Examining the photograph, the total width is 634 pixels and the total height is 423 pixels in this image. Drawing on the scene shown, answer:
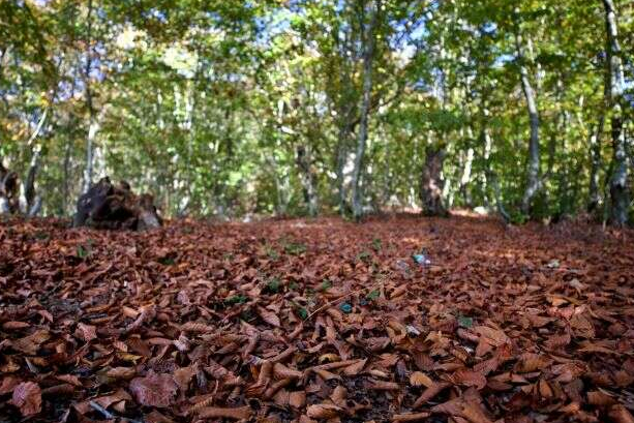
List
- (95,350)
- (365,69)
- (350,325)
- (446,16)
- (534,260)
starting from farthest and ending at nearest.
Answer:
(446,16) > (365,69) > (534,260) > (350,325) > (95,350)

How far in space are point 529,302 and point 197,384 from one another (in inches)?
106

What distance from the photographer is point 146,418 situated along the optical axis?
182cm

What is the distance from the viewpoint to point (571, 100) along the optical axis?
12.5 metres

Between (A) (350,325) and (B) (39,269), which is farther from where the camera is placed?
(B) (39,269)

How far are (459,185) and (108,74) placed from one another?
18.1 m

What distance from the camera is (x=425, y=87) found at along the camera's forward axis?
13.8 m

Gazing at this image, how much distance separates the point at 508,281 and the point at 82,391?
3695mm

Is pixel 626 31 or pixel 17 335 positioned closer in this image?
pixel 17 335

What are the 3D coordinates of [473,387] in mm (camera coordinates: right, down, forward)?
(835, 946, 2098)

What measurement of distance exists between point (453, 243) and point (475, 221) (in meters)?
5.51

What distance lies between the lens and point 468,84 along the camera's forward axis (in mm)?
10613

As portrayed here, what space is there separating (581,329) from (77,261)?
4.68 metres

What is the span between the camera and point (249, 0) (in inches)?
427

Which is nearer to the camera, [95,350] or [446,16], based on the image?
[95,350]

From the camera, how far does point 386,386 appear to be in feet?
7.04

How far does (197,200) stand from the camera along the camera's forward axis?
20135 millimetres

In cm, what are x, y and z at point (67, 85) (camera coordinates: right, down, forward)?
(-807, -405, 1285)

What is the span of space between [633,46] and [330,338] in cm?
1077

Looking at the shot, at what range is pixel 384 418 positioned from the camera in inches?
74.7

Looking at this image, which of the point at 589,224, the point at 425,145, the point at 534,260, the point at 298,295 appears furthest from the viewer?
the point at 425,145

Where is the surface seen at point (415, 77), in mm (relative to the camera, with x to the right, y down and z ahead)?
(2685, -3670, 11298)

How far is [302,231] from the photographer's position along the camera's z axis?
310 inches
